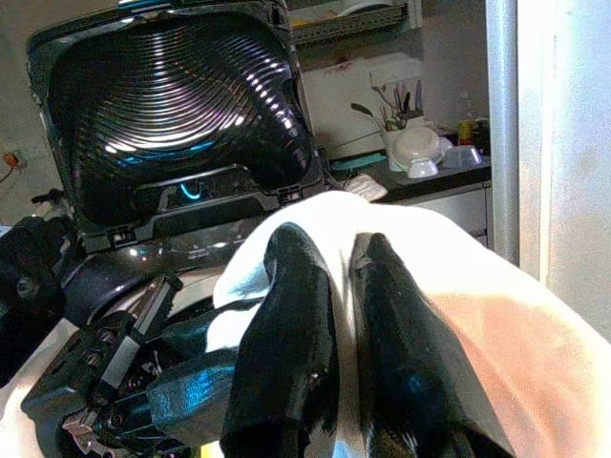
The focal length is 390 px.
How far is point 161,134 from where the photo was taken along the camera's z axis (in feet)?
2.197

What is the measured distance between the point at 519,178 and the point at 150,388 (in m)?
0.322

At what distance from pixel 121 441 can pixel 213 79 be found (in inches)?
25.09

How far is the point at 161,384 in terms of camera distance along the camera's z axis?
0.103m

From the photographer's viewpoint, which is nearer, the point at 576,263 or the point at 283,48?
the point at 576,263

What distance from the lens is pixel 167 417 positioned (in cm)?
10.2

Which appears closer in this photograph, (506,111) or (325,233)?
(325,233)

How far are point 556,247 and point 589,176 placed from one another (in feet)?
0.218

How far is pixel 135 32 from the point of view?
2.116 feet

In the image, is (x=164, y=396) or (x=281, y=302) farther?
(x=164, y=396)

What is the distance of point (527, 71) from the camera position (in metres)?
0.294

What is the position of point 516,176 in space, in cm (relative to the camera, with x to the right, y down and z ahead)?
(17.8, -4.1, 32.9)

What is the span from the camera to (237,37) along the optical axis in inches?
26.00

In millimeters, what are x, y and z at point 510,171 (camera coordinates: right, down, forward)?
(174, -45, 331)

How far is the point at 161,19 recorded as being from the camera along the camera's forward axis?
64.3cm

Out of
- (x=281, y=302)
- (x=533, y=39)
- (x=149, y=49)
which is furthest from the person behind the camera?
(x=149, y=49)

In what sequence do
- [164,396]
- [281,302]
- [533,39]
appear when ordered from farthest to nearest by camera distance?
[533,39] → [164,396] → [281,302]

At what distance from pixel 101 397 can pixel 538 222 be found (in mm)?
331

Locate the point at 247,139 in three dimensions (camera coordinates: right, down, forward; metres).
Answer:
(-0.105, -0.151, 0.694)

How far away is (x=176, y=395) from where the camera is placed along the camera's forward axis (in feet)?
0.336

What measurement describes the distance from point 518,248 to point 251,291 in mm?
310

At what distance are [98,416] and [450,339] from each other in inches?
4.59

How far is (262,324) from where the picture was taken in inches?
2.62
